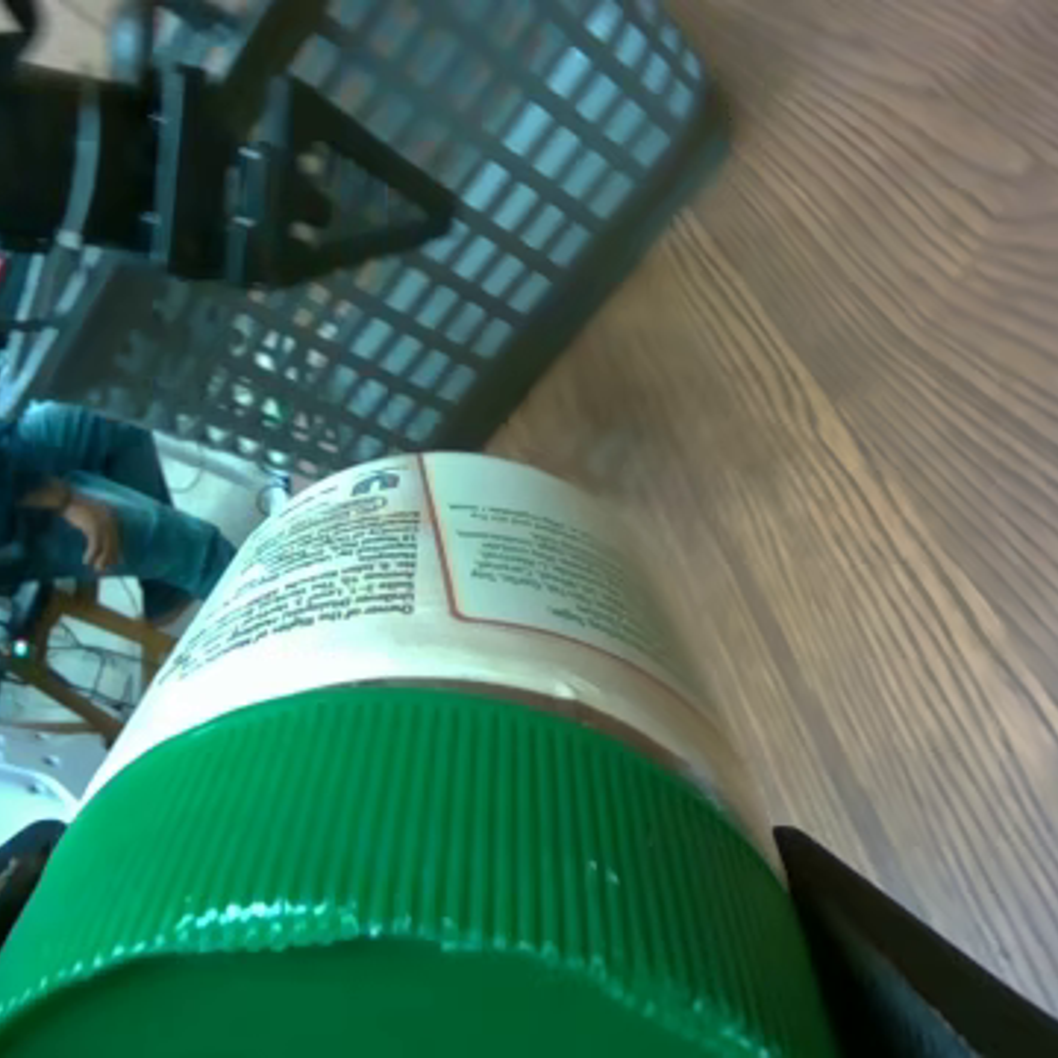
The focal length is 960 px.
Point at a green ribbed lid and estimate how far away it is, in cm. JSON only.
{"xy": [386, 871], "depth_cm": 6.1}
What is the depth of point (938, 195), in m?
0.427
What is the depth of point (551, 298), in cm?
58.6
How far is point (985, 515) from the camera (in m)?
0.353
